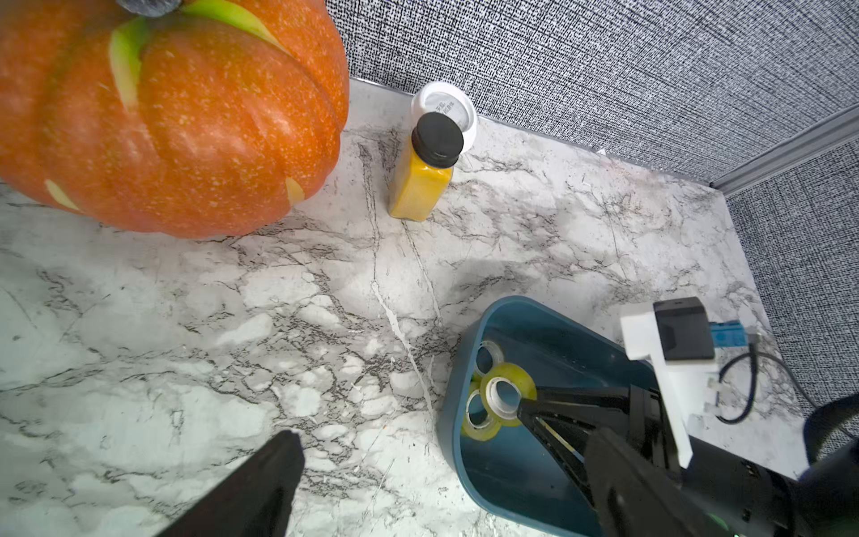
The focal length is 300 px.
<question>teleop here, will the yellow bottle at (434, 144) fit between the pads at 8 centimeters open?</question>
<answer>Yes</answer>
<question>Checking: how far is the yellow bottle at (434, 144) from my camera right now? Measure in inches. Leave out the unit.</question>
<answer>9.3</answer>
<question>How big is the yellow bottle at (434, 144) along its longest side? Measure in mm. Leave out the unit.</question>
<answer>102</answer>
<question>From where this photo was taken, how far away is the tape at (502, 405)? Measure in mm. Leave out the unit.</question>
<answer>272</answer>
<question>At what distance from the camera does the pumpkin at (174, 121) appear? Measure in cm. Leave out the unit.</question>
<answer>15.4</answer>
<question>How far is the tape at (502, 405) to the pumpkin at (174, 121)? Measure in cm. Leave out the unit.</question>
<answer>29.2</answer>
